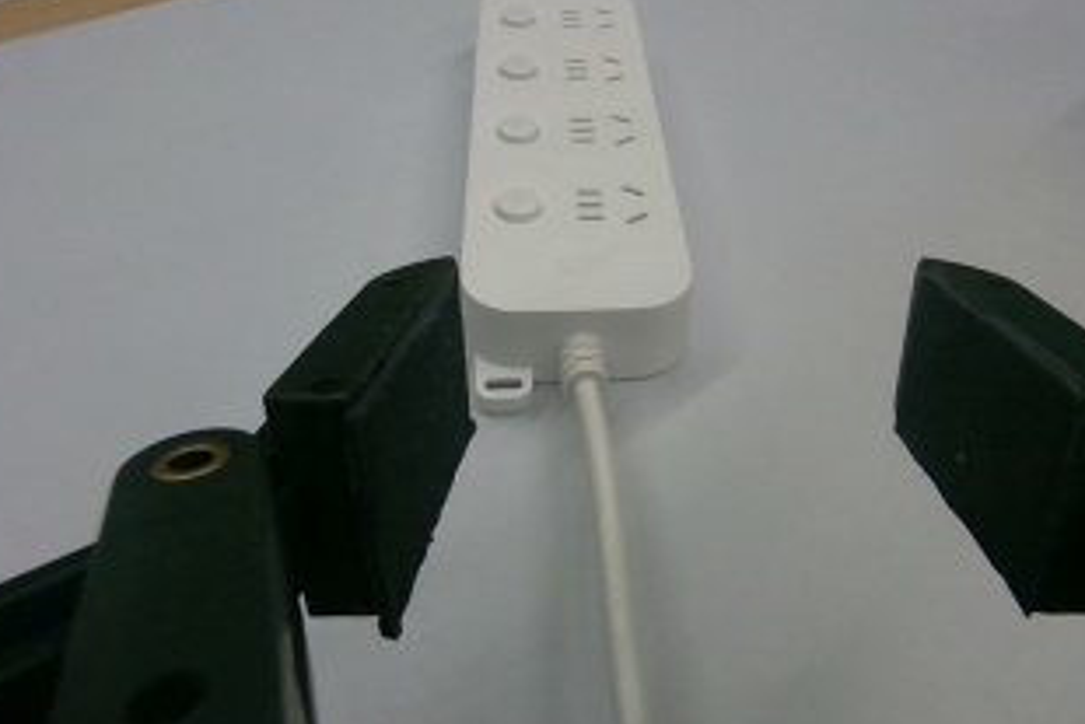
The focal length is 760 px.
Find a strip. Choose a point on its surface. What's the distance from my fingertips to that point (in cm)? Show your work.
Where the fingertips would meet: at (701, 360), depth ≈ 11.2 cm
Strip: at (575, 173), depth ≈ 25.2 cm
Ahead = object depth - fingertip depth = 25.2 - 11.2 = 14.0 cm
Right of the fingertips ≈ -2.9 cm
Down from the fingertips ≈ -6.0 cm
Total distance = √(ahead² + right² + down²) = √(14.0² + (-2.9)² + (-6.0)²) = 15.5 cm
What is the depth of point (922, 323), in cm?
10.1
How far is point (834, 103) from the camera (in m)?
0.348
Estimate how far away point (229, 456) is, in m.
0.073
